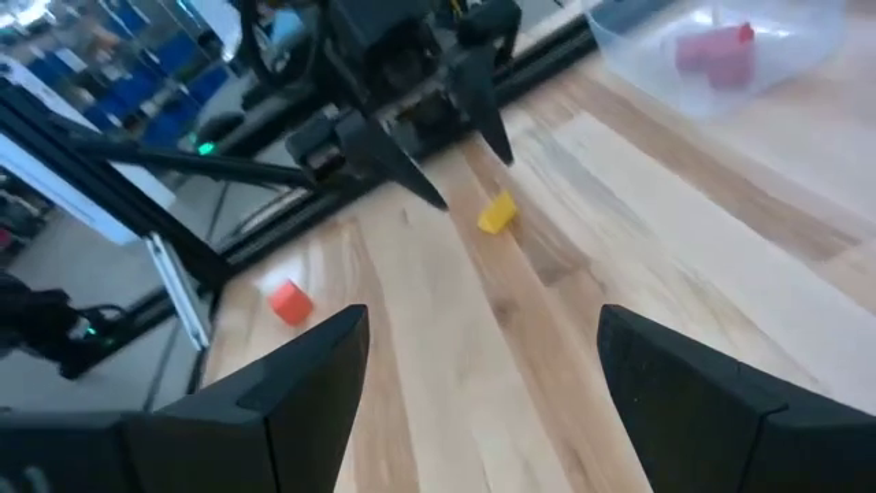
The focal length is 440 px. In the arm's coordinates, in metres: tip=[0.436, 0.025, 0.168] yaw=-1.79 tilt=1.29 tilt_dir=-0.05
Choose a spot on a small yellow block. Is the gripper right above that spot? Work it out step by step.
Small yellow block: pixel (498, 212)
Where the gripper would land: below the picture
Error right in the picture ≈ -0.037 m
Error up in the picture ≈ 0.252 m
Picture right, in the arm's axes = (cos(yaw), sin(yaw)) = (cos(-1.79), sin(-1.79)) = (-0.217, -0.976)
Picture up, in the arm's axes = (-sin(yaw), cos(yaw)) = (0.976, -0.217)
Move = error right × picture right + error up × picture up = -0.037 × (-0.217, -0.976) + 0.252 × (0.976, -0.217) = (0.254, -0.019) m
Target = tip + move = (0.436, 0.025) + (0.254, -0.019) = (0.690, 0.006) m
Distance to move = √(0.254² + (-0.019)²) = 0.255 m
Lined up (within 0.02 m)? 0.255 ≥ 0.02, so no
